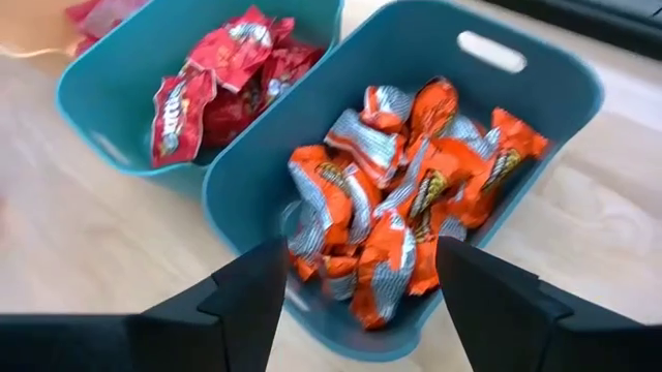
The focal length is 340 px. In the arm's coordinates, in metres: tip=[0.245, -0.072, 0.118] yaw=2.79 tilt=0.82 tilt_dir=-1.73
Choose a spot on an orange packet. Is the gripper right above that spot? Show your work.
Orange packet: pixel (387, 259)
Where the gripper would land: (385, 290)
Offset right in the image ≈ 0.003 m
Offset up in the image ≈ 0.016 m
Image right, in the arm's axes = (cos(yaw), sin(yaw)) = (cos(2.79), sin(2.79)) = (-0.939, 0.344)
Image up, in the arm's axes = (-sin(yaw), cos(yaw)) = (-0.344, -0.939)
Move = offset right × image right + offset up × image up = 0.003 × (-0.939, 0.344) + 0.016 × (-0.344, -0.939) = (-0.008, -0.014) m
Target = tip + move = (0.245, -0.072) + (-0.008, -0.014) = (0.237, -0.086) m
Distance to move = √((-0.008)² + (-0.014)²) = 0.016 m
Lined up (within 0.02 m)? 0.016 < 0.02, so yes
